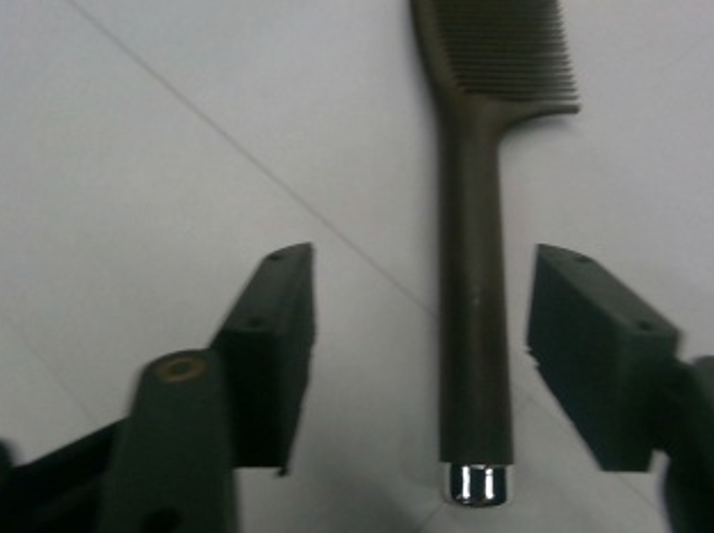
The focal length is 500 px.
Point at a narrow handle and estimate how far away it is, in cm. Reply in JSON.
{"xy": [473, 363], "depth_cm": 13.2}
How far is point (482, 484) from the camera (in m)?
0.13
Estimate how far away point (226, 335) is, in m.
0.07
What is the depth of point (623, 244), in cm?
15.1
